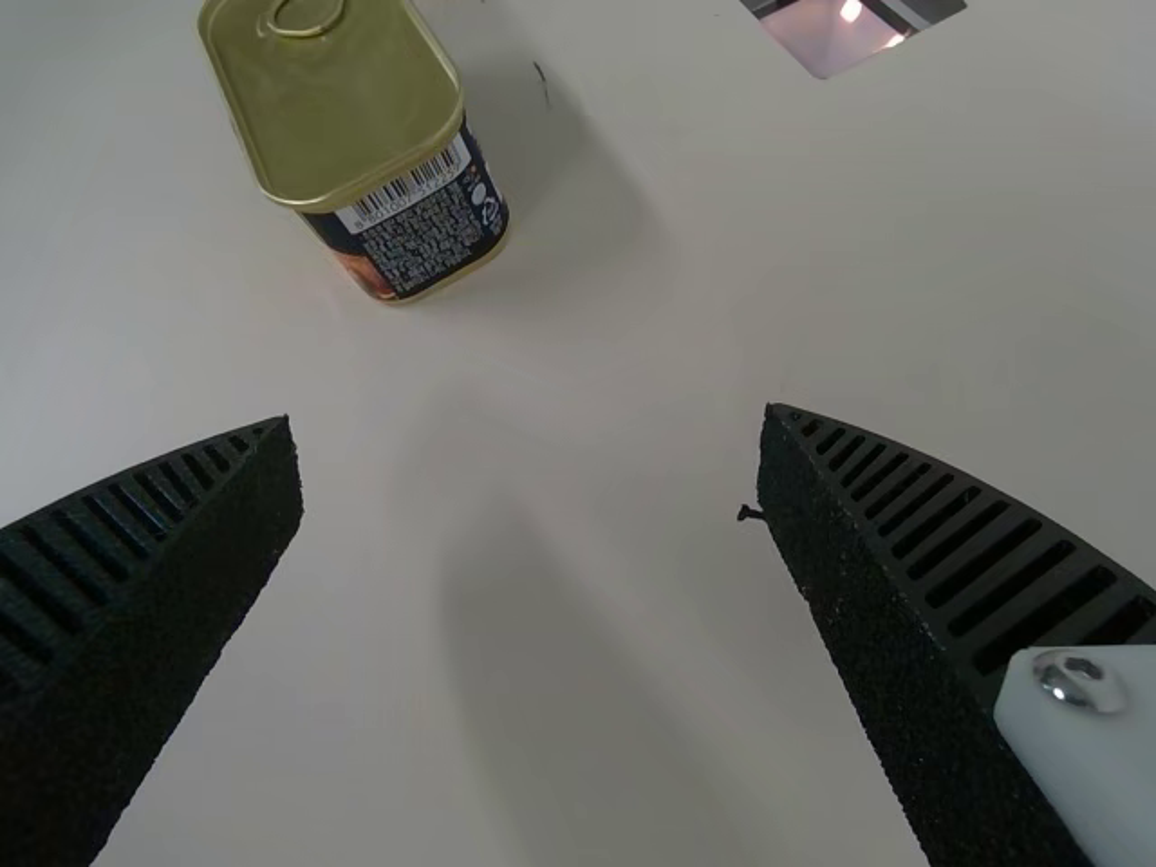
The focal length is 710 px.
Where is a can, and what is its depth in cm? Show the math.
Location: (344, 89)
Opposite edges: (253, 171), (460, 92)
Size in pixels = √((460 − 253)² + (171 − 92)²) = 222 px
Actual size ≈ 5.5 cm
Depth = focal length × actual size ÷ size in pixels = 710 × 5.5 ÷ 222 = 17.6 cm
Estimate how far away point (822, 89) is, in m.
0.21
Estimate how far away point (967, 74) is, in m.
0.20
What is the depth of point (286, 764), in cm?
16.8
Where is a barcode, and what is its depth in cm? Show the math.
Location: (439, 170)
Opposite edges: (346, 226), (467, 150)
Size in pixels = √((467 − 346)² + (226 − 150)²) = 143 px
Actual size ≈ 3.6 cm
Depth = focal length × actual size ÷ size in pixels = 710 × 3.6 ÷ 143 = 17.9 cm
